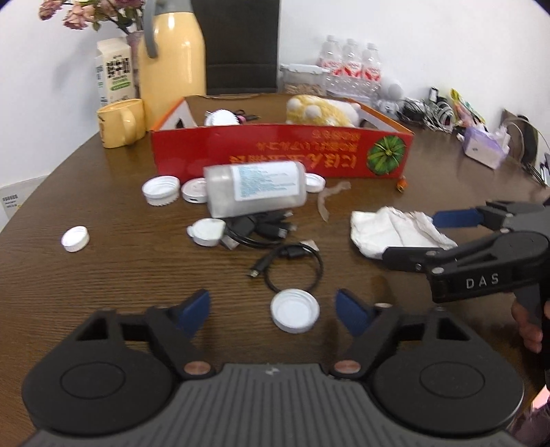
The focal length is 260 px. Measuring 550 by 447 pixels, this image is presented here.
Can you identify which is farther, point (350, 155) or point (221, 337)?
point (350, 155)

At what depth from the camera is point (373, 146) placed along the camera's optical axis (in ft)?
0.952

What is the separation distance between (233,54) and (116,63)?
276mm

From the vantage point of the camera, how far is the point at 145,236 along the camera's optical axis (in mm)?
217

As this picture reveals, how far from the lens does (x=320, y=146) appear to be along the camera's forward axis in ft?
0.927

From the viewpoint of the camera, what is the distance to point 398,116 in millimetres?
693

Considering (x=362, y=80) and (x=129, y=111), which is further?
(x=362, y=80)

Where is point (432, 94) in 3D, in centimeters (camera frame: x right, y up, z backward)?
(54.6, 46.6, -66.2)

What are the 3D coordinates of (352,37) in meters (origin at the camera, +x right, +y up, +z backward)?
(0.231, 0.563, -0.570)

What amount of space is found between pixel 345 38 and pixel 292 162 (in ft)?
2.104

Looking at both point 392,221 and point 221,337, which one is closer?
point 221,337

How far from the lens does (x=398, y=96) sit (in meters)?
0.638

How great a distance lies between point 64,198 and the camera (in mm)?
268

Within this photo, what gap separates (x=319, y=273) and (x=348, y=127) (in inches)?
6.99

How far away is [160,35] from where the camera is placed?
0.331 meters

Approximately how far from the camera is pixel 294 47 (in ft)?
1.922

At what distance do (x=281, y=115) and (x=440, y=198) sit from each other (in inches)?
12.81

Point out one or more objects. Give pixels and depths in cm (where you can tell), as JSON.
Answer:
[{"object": "worktop", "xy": [120, 275], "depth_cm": 18.0}, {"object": "looped black cable", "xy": [292, 266]}, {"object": "white cap", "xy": [295, 310], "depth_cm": 15.7}]
